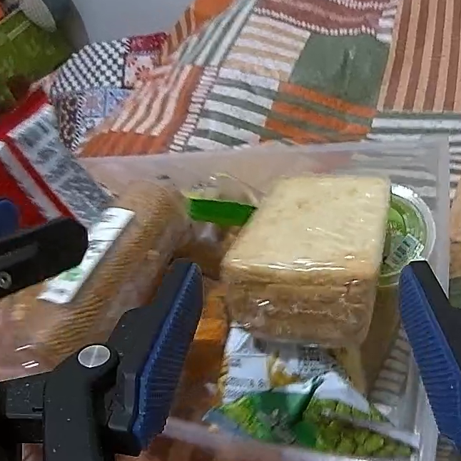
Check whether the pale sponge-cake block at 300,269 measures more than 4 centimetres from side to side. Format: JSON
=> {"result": true}
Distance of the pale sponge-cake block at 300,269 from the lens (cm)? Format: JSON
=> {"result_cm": 14.8}
